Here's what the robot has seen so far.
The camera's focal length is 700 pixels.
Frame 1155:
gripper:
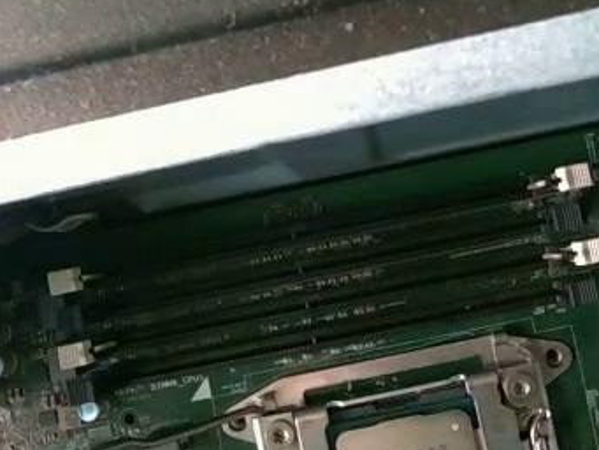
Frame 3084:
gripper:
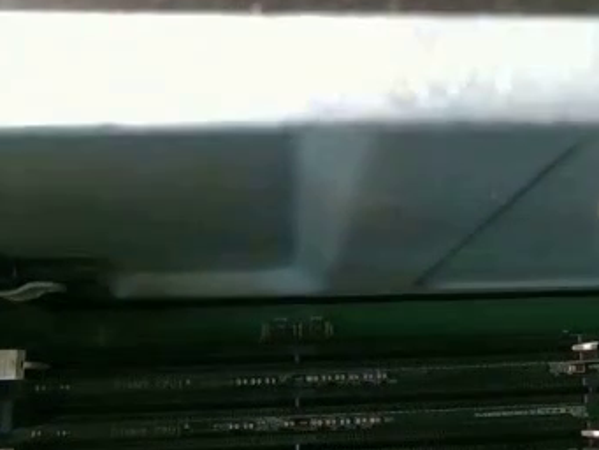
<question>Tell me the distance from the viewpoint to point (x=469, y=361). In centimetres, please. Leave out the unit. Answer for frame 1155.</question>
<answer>19.9</answer>
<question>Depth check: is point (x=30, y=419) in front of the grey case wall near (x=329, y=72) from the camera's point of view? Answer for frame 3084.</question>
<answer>no</answer>
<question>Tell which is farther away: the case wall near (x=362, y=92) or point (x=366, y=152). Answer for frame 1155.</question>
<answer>point (x=366, y=152)</answer>
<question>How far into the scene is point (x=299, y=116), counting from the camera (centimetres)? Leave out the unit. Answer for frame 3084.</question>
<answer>3.0</answer>
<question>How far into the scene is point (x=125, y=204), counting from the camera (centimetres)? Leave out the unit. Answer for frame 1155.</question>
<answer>20.9</answer>
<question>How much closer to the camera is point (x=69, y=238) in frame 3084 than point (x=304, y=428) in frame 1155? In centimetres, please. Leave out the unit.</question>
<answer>6.0</answer>
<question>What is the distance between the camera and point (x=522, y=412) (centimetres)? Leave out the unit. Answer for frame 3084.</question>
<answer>16.8</answer>
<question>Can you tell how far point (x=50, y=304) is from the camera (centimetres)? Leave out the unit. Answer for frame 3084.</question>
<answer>17.6</answer>
